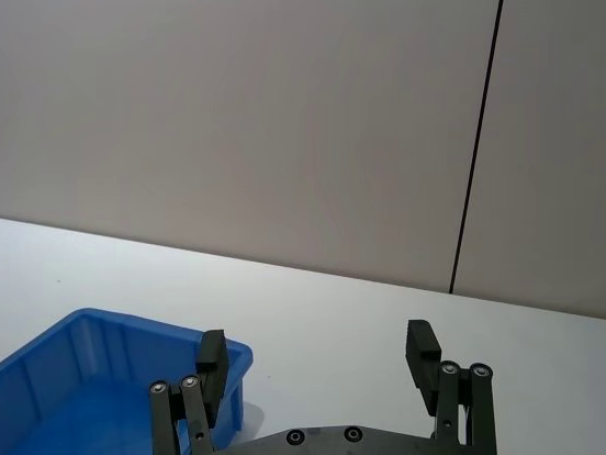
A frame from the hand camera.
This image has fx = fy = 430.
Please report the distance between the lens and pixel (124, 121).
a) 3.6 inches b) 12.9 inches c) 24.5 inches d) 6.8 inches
c
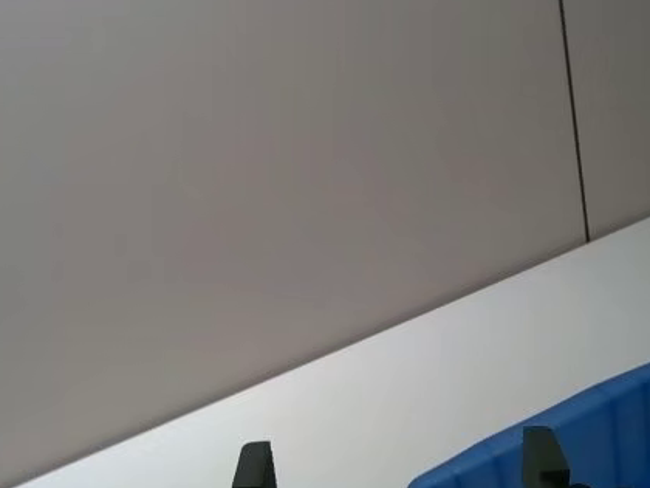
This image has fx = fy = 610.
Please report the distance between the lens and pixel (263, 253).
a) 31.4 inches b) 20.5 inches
b
